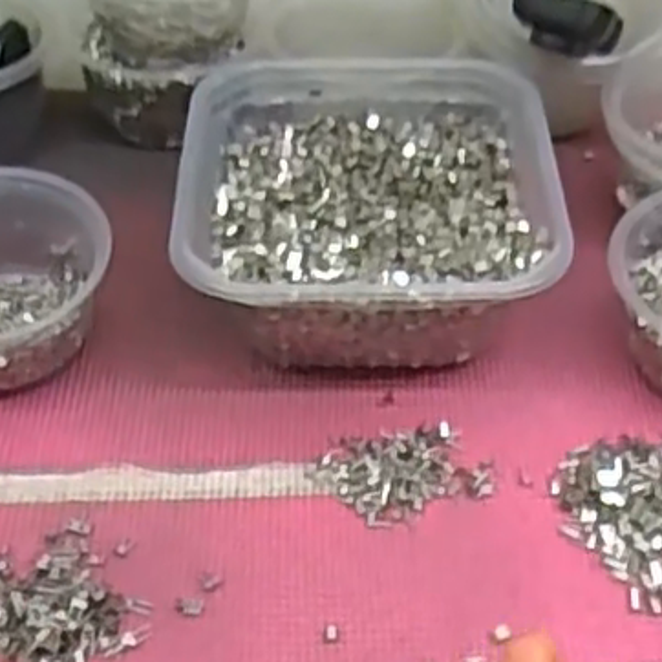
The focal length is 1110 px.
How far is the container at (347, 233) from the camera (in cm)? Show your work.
Edge pixels: (169, 233), (573, 233)
Actual span ≈ 19.9 cm
Span in the image = 573 - 169 = 404 px
Depth = focal length × actual span / span in the image = 1110 × 19.9 / 404 = 54.7 cm
